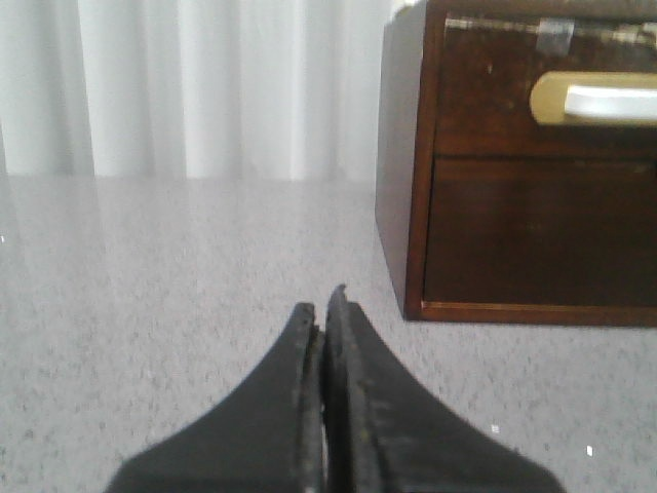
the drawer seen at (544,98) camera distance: 12.1 inches
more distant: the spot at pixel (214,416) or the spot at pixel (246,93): the spot at pixel (246,93)
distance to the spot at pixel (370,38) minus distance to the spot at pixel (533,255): 14.9 inches
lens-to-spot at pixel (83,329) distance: 13.4 inches
